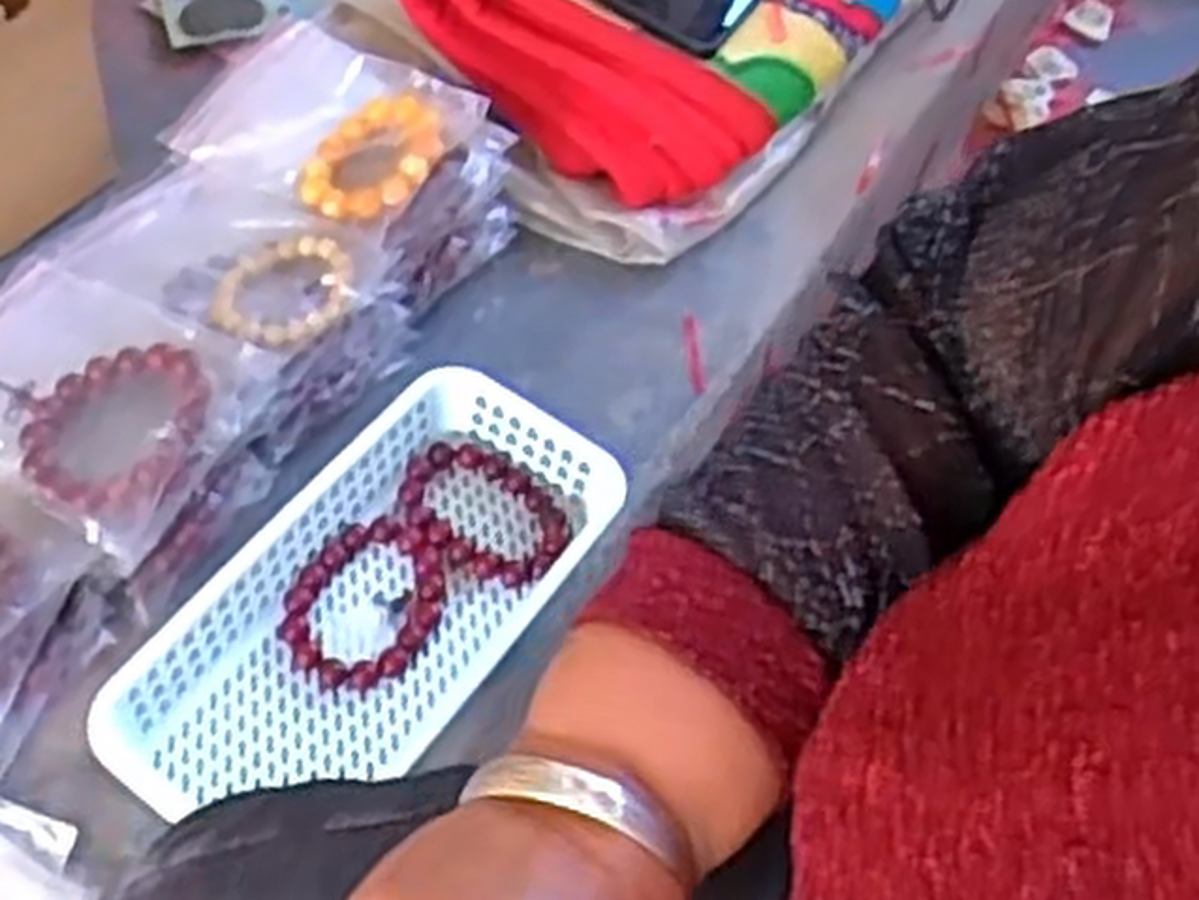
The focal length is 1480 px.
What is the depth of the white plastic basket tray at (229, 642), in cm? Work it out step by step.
Opposite edges: (560, 422), (163, 822)
Physical size ≈ 27.5 cm
Size in the image = √((560 - 163)² + (822 - 422)²) = 564 px
Depth = focal length · physical size / size in the image = 1480 · 27.5 / 564 = 72.2 cm
